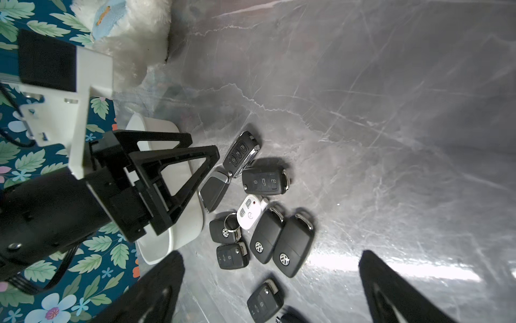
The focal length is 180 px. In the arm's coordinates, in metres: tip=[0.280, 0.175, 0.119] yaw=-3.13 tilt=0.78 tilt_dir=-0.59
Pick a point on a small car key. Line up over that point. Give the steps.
Small car key: pixel (264, 181)
Going straight down, the gripper lands at: (335, 207)
Error right in the image ≈ -0.078 m
Error up in the image ≈ 0.019 m
Image right, in the arm's axes = (cos(yaw), sin(yaw)) = (cos(-3.13), sin(-3.13)) = (-1.000, -0.012)
Image up, in the arm's axes = (-sin(yaw), cos(yaw)) = (0.012, -1.000)
Move = error right × image right + error up × image up = -0.078 × (-1.000, -0.012) + 0.019 × (0.012, -1.000) = (0.078, -0.018) m
Goal = tip + move = (0.280, 0.175) + (0.078, -0.018) = (0.358, 0.157) m
Length of the move = √(0.078² + (-0.018)²) = 0.080 m
Lined up before the move (within 0.02 m)? 0.080 ≥ 0.02, so no
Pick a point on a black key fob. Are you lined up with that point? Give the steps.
Black key fob: pixel (296, 236)
Going straight down, the gripper lands at: (335, 207)
Error right in the image ≈ -0.035 m
Error up in the image ≈ -0.033 m
Image right, in the arm's axes = (cos(yaw), sin(yaw)) = (cos(-3.13), sin(-3.13)) = (-1.000, -0.012)
Image up, in the arm's axes = (-sin(yaw), cos(yaw)) = (0.012, -1.000)
Move = error right × image right + error up × image up = -0.035 × (-1.000, -0.012) + (-0.033) × (0.012, -1.000) = (0.035, 0.033) m
Goal = tip + move = (0.280, 0.175) + (0.035, 0.033) = (0.315, 0.208) m
Length of the move = √(0.035² + 0.033²) = 0.048 m
Lined up (within 0.02 m)? 0.048 ≥ 0.02, so no
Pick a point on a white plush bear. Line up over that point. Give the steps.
White plush bear: pixel (128, 25)
Going straight down, the gripper lands at: (335, 207)
Error right in the image ≈ -0.315 m
Error up in the image ≈ 0.242 m
Image right, in the arm's axes = (cos(yaw), sin(yaw)) = (cos(-3.13), sin(-3.13)) = (-1.000, -0.012)
Image up, in the arm's axes = (-sin(yaw), cos(yaw)) = (0.012, -1.000)
Move = error right × image right + error up × image up = -0.315 × (-1.000, -0.012) + 0.242 × (0.012, -1.000) = (0.318, -0.238) m
Goal = tip + move = (0.280, 0.175) + (0.318, -0.238) = (0.598, -0.063) m
Length of the move = √(0.318² + (-0.238)²) = 0.397 m
Lined up before the move (within 0.02 m)? 0.397 ≥ 0.02, so no
